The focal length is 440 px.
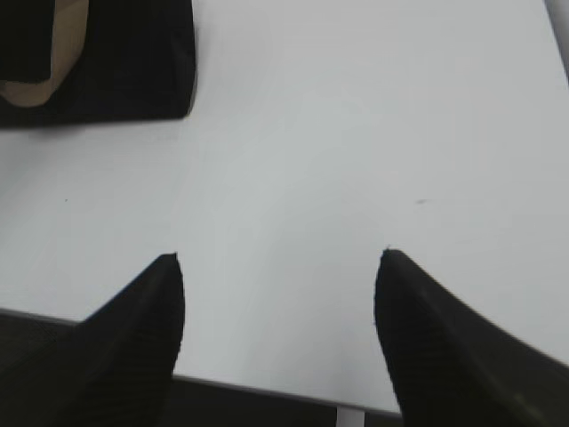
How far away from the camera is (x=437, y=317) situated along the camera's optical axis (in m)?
0.085

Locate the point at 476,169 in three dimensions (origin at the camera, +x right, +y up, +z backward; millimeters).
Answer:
(173, 25, -398)

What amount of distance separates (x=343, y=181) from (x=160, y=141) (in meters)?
0.176

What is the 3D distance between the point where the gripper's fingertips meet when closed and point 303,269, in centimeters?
23.1

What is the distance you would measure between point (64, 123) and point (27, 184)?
6.9 cm

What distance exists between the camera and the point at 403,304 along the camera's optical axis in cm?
10.0

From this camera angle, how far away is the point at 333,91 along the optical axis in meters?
0.448

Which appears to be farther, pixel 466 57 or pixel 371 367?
pixel 466 57

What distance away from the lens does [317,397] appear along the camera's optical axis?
303mm

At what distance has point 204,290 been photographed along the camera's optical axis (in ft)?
1.121

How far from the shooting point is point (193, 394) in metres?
0.309

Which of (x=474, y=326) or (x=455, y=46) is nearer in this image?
(x=474, y=326)

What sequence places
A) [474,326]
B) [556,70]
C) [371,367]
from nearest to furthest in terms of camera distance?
[474,326], [371,367], [556,70]

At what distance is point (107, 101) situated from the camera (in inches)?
16.00

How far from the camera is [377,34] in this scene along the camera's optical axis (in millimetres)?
495

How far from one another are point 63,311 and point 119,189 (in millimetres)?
110

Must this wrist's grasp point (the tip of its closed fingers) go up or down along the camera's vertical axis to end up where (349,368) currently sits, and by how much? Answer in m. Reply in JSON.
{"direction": "down", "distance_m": 0.096}

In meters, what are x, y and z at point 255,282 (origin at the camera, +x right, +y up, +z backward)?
(-0.025, -0.067, -0.346)

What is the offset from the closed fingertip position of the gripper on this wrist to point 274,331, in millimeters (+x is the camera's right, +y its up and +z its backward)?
(-8, -75, -206)

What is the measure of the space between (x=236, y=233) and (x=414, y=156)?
0.180 meters

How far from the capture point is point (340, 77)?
0.458 metres

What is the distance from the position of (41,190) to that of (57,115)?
7.6 cm

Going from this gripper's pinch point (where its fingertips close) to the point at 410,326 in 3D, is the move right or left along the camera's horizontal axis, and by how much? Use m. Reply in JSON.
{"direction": "right", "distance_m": 0.028}

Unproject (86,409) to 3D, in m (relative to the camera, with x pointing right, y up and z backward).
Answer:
(-0.028, -0.030, -0.062)

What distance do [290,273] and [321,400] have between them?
0.094 meters

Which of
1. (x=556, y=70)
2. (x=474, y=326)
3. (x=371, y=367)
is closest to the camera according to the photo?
(x=474, y=326)
